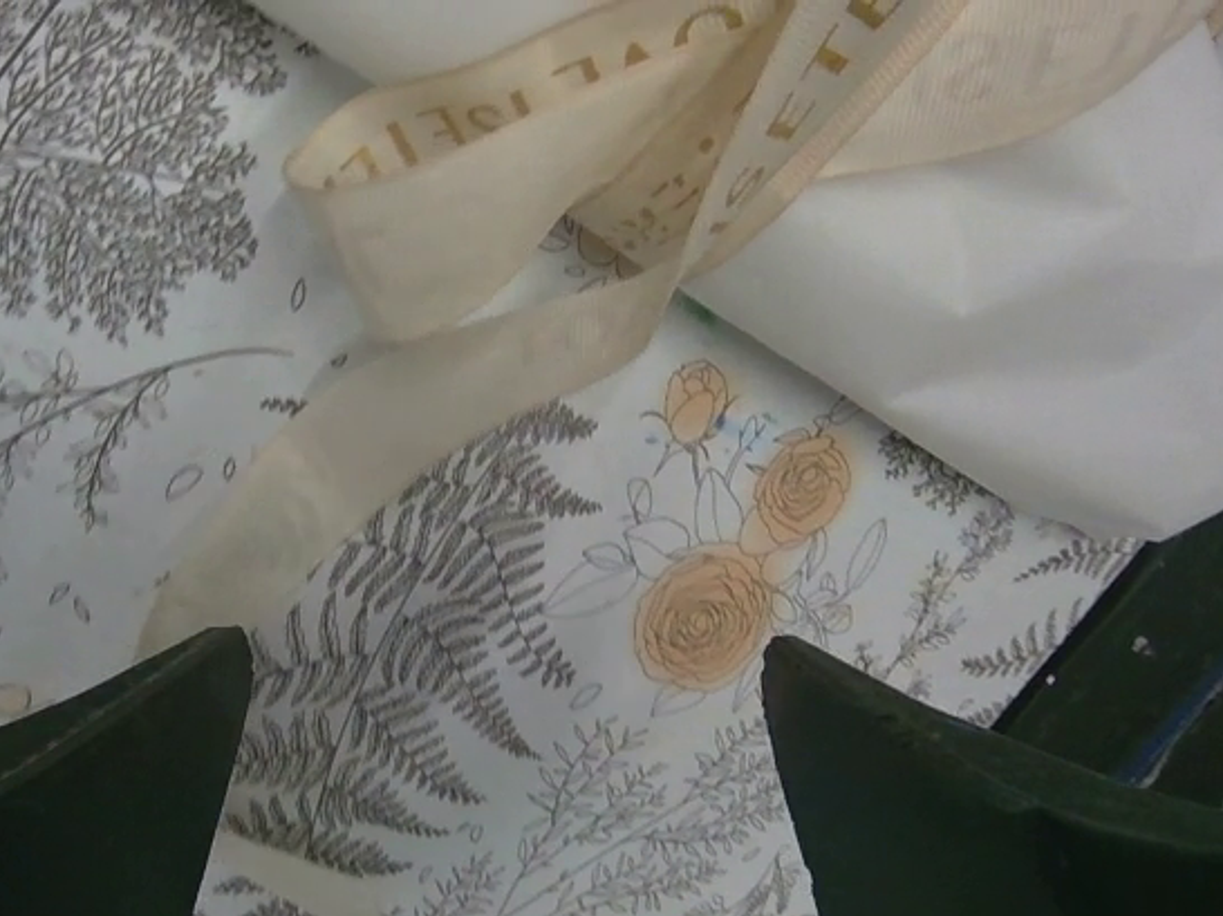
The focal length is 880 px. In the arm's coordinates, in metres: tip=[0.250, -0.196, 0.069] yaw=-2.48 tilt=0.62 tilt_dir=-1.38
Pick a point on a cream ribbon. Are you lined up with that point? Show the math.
Cream ribbon: pixel (666, 122)
Spot straight below the gripper: (434, 553)
Offset right in the image ≈ 0.024 m
Offset up in the image ≈ 0.083 m
Image right, in the arm's axes = (cos(yaw), sin(yaw)) = (cos(-2.48), sin(-2.48)) = (-0.789, -0.614)
Image up, in the arm's axes = (-sin(yaw), cos(yaw)) = (0.614, -0.789)
Move = offset right × image right + offset up × image up = 0.024 × (-0.789, -0.614) + 0.083 × (0.614, -0.789) = (0.032, -0.080) m
Target = tip + move = (0.250, -0.196) + (0.032, -0.080) = (0.282, -0.276) m
Length of the move = √(0.032² + (-0.080)²) = 0.086 m
Lined up (within 0.02 m)? 0.086 ≥ 0.02, so no
